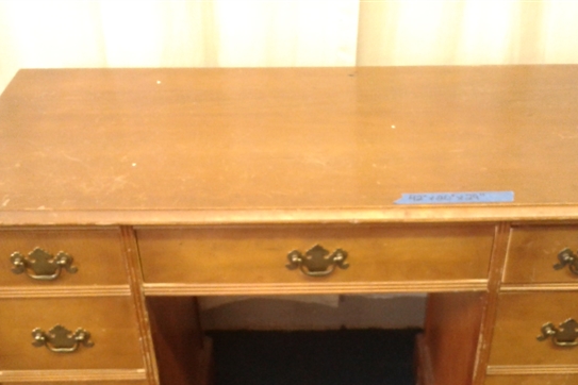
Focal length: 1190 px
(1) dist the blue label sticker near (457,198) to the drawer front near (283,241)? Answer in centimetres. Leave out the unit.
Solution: 24
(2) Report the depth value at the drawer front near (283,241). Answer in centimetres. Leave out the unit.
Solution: 163
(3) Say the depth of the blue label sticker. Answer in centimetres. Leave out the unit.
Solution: 161
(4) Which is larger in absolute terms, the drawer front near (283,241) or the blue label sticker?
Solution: drawer front
